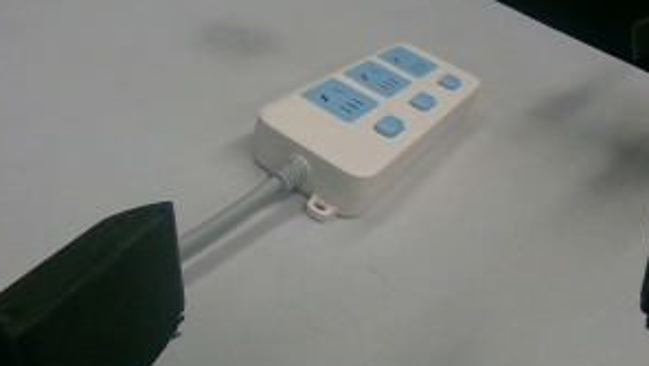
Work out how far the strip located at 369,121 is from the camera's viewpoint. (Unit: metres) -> Approx. 0.254 m.
